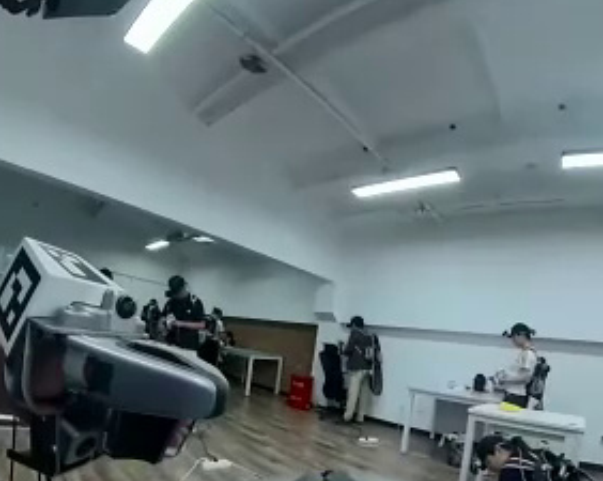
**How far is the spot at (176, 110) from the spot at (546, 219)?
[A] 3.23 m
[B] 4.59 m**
[B]

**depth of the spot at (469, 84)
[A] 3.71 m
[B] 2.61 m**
[B]

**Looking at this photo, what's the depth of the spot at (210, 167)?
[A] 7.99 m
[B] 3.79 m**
[B]

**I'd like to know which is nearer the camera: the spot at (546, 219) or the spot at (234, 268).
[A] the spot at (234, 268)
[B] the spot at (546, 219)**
[B]

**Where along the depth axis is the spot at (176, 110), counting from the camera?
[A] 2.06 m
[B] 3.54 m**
[B]

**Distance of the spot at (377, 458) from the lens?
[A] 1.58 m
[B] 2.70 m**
[B]

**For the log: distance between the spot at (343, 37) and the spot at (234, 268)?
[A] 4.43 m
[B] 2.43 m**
[A]

